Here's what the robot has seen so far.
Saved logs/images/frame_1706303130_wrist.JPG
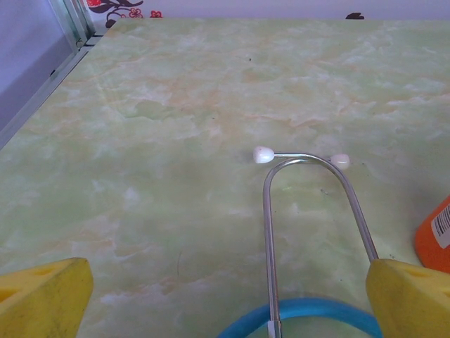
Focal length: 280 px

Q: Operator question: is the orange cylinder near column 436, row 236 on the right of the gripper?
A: yes
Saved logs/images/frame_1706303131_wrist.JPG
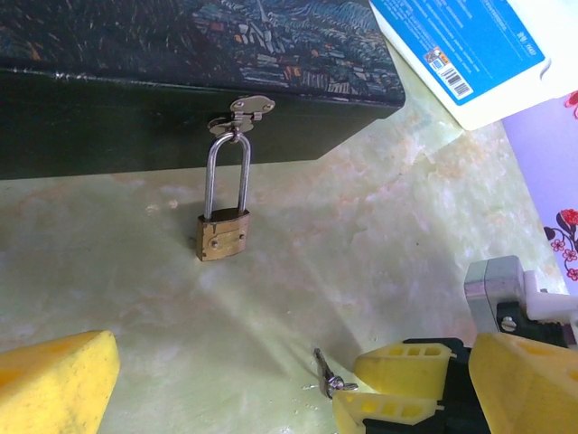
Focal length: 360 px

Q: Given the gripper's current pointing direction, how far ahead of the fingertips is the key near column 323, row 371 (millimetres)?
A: 84mm
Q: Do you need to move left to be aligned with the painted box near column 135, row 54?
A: yes
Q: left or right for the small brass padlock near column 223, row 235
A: left
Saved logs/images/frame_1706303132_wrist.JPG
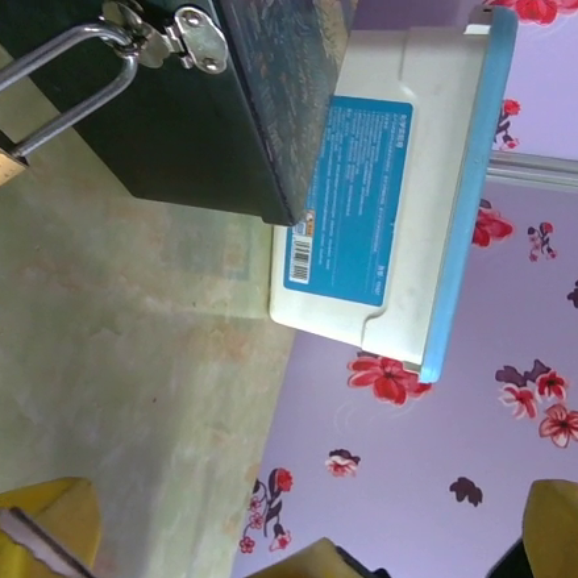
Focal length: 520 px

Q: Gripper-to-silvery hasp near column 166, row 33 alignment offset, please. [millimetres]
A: left 40mm / up 70mm
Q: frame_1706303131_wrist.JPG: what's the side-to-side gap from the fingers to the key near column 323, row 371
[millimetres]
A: right 20mm
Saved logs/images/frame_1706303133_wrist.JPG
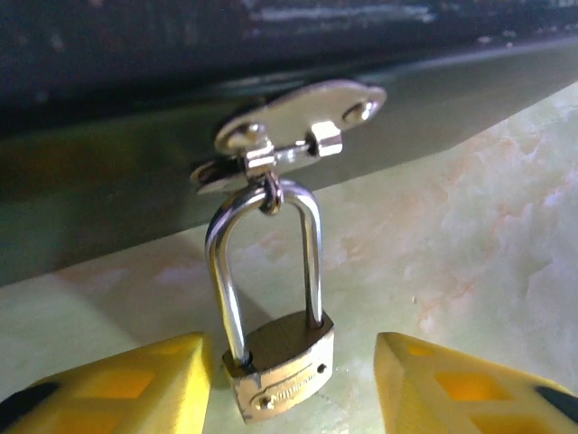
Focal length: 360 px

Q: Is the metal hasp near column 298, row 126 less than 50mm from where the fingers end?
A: no
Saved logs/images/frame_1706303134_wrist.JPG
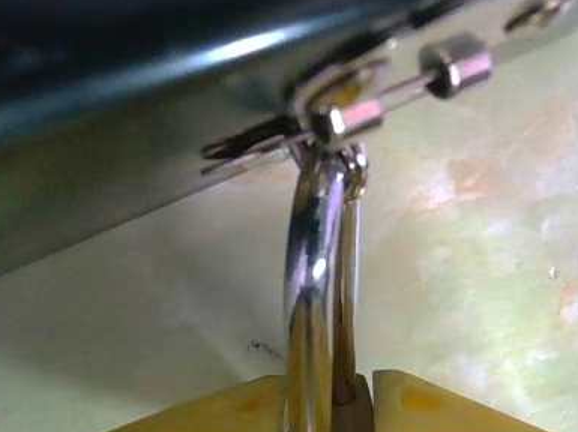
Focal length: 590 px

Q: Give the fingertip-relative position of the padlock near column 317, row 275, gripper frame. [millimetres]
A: left 1mm / up 36mm / back 22mm
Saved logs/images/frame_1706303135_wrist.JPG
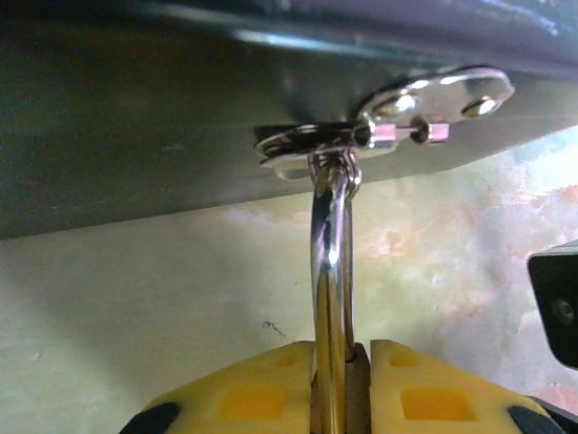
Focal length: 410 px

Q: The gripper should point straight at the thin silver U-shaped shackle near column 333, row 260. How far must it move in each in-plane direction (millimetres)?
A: left 1mm / up 35mm
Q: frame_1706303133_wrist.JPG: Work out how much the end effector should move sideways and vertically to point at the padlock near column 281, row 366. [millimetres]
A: left 3mm / down 2mm
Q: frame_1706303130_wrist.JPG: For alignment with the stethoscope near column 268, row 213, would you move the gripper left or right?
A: right
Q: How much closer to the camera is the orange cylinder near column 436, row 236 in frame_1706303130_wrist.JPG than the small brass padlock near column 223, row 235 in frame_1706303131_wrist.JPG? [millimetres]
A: 50mm
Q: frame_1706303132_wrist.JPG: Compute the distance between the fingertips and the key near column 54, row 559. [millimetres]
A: 44mm
